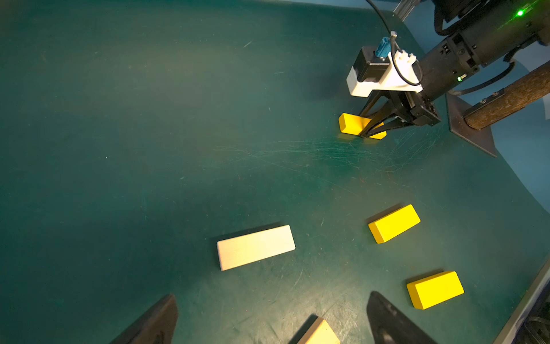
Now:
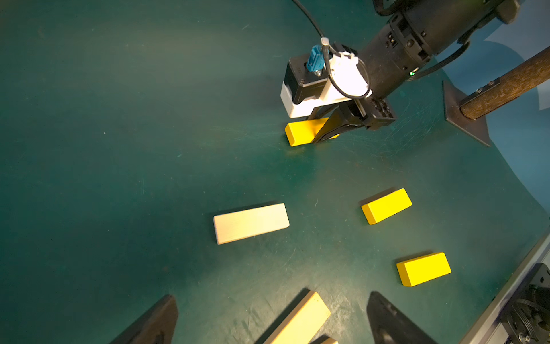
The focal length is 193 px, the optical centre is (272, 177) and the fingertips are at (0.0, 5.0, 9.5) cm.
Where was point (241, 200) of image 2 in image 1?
[245, 222]
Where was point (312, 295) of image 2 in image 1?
[320, 323]
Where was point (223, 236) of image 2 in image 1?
[227, 262]
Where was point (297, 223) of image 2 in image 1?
[302, 245]
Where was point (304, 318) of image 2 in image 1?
out of view
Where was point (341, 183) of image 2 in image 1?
[346, 201]
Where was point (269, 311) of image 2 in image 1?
[276, 341]
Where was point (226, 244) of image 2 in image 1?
[230, 270]
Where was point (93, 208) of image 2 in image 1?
[93, 236]
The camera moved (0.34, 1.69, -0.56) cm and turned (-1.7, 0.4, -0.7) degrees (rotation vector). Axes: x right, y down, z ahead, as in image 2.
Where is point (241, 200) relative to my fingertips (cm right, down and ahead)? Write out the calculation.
Match in image 1: (245, 222)
Lens distortion: small, but non-square pixels can throw off triangulation
Depth by eye ≈ 23.7 cm
Right of the camera ≈ -3.9 cm
Down from the camera ≈ 2.6 cm
From the fingertips = (right, down, depth) - fingertips = (-3.9, 2.6, 23.7) - (0.0, 5.0, 9.5) = (-3.9, -2.4, 14.2) cm
If I closed now, would that point be between the fingertips? no
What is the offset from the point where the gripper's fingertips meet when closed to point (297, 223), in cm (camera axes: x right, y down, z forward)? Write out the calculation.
Match in image 1: (302, 245)
Lens distortion: small, but non-square pixels can throw off triangulation
Depth by eye ≈ 25.0 cm
Right of the camera ≈ 3.2 cm
Down from the camera ≈ 5.5 cm
From the fingertips = (right, down, depth) - fingertips = (3.2, 5.5, 25.0) - (0.0, 5.0, 9.5) = (3.2, 0.5, 15.5) cm
If I closed now, would that point be between the fingertips? no
